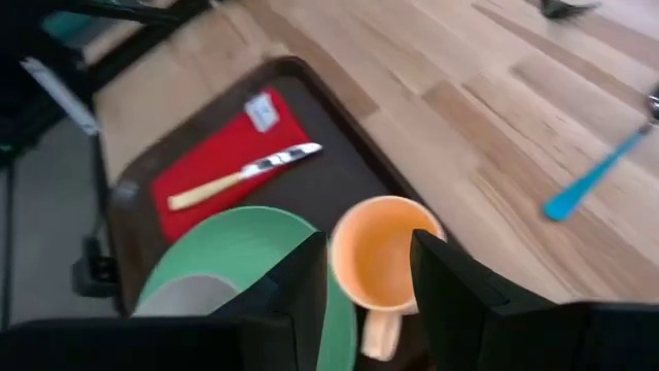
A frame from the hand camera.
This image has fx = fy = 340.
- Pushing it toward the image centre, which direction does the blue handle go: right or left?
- Left.
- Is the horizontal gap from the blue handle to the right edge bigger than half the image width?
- No.
